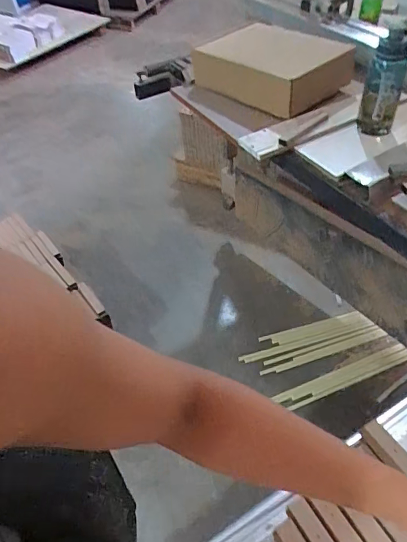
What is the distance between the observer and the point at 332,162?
1.105 m

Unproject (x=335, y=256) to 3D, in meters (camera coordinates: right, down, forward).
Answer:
(0.474, -0.051, 1.566)

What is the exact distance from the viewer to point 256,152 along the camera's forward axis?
3.354 feet

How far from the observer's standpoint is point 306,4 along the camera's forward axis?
1302mm

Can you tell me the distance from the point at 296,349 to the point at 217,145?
896 millimetres

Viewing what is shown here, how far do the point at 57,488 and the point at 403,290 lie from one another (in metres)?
1.239

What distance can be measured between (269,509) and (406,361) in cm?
116.7

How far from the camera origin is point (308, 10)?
1.327 metres

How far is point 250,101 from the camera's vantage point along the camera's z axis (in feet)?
4.472

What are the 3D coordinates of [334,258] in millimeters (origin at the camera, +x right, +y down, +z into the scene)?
(473, -46, 1577)

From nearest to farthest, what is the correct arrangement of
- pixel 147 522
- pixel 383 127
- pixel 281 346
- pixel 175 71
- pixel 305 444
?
1. pixel 305 444
2. pixel 383 127
3. pixel 147 522
4. pixel 175 71
5. pixel 281 346

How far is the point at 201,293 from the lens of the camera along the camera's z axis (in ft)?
6.288

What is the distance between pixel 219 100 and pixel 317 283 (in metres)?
0.776

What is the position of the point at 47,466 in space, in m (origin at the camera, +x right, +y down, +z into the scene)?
(-0.147, 0.185, 0.413)

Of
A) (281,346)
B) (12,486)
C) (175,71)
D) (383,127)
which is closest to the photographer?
(12,486)

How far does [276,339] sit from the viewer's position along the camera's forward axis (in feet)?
5.366

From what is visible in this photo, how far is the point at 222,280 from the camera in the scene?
187.7 cm

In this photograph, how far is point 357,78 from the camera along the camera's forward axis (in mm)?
1149

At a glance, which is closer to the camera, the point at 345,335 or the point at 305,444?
the point at 305,444

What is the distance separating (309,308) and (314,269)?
6.44 inches

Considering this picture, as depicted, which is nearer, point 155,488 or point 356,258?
point 155,488

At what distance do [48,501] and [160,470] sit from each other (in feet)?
2.894

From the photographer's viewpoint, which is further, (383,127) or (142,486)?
(142,486)
